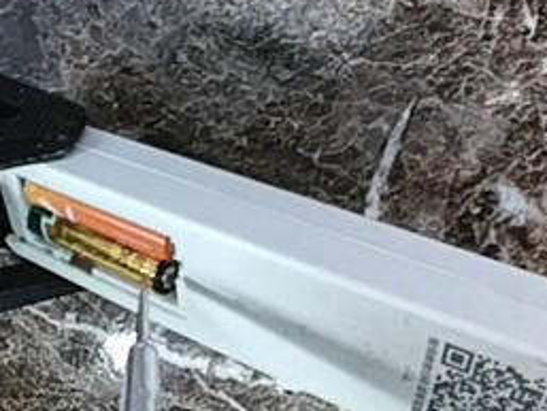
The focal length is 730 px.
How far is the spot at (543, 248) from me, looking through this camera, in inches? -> 7.3
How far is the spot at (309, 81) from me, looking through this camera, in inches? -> 8.2
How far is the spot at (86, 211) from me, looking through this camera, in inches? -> 6.2
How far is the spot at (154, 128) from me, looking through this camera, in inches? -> 9.0
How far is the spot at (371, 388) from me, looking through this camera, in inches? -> 5.4
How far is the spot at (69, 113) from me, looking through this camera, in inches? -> 6.4
